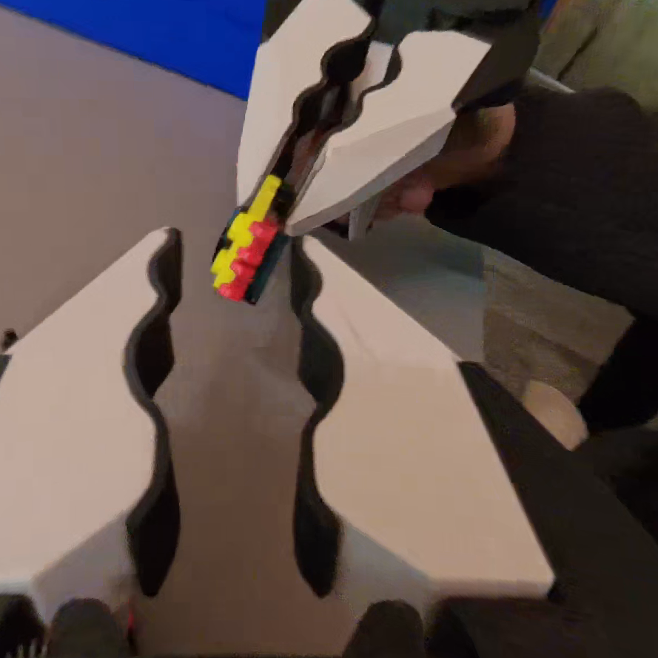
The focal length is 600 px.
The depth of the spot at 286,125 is 15.9 cm.
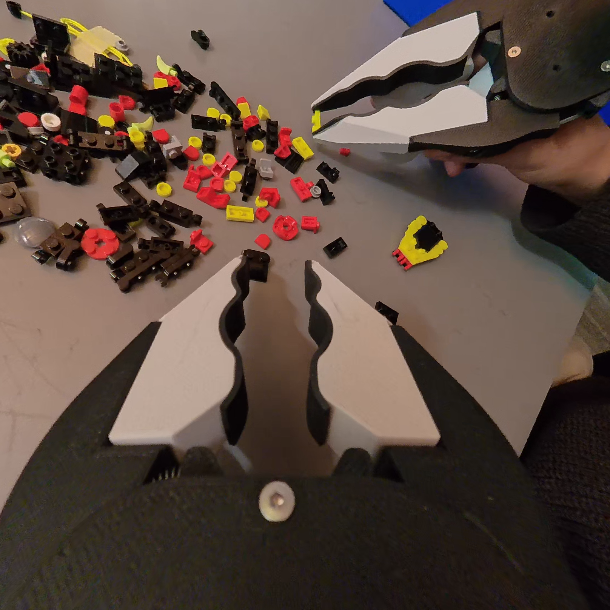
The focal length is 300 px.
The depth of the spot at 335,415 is 7.1 cm.
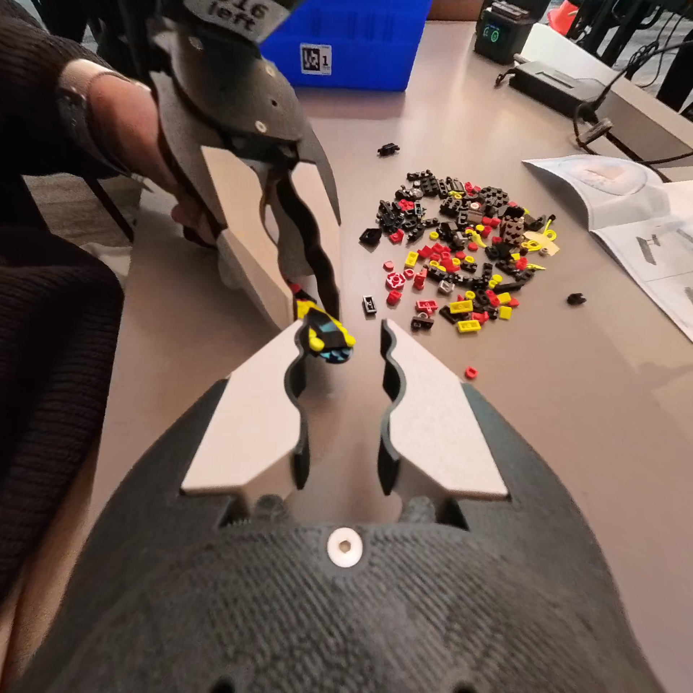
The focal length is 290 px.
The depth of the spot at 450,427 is 7.7 cm.
